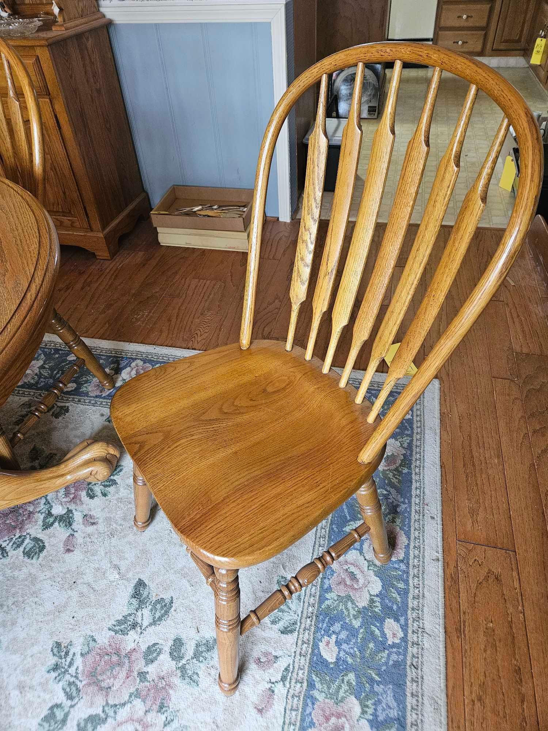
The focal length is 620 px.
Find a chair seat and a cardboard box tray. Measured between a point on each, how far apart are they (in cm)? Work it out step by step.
Chair seat: at (244, 446), depth ≈ 108.8 cm
Cardboard box tray: at (201, 199), depth ≈ 269.8 cm
Offset in the image plane ≈ 89.9 cm
Depth offset = 269.8 - 108.8 = 161.0 cm
Total distance = √(offset in the image plane² + depth offset²) = √(89.9² + 161.0²) = 184.4 cm
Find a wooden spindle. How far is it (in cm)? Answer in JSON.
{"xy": [394, 225], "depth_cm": 103.1}
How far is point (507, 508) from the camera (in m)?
1.501
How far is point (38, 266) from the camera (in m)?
1.082
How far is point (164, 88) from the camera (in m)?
2.416
